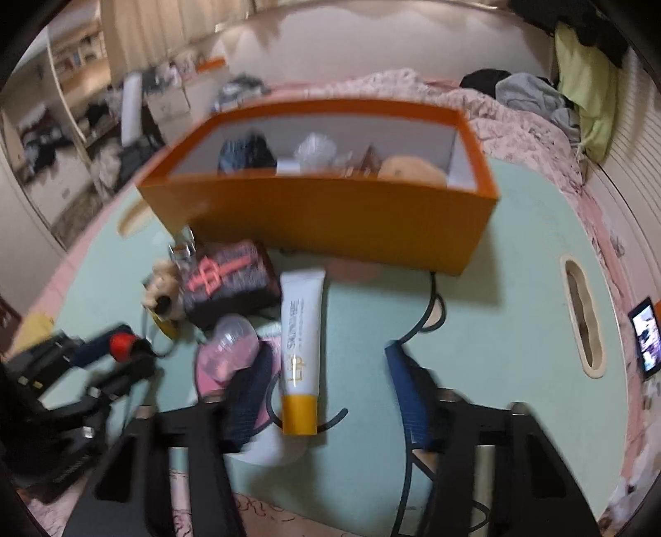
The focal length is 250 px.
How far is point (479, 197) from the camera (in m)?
0.097
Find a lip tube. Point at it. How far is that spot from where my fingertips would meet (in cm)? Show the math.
Where the fingertips would meet: pixel (332, 350), depth ≈ 12.9 cm
Lip tube: pixel (301, 286), depth ≈ 14.6 cm
Ahead = object depth - fingertip depth = 14.6 - 12.9 = 1.7 cm
Right of the fingertips ≈ -1.8 cm
Down from the fingertips ≈ -3.3 cm
Total distance = sqrt(ahead^2 + right^2 + down^2) = sqrt(1.7^2 + (-1.8)^2 + (-3.3)^2) = 4.1 cm
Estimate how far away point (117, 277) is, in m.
0.185
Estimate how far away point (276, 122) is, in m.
0.207
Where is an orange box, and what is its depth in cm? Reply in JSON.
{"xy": [393, 220], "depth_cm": 12.5}
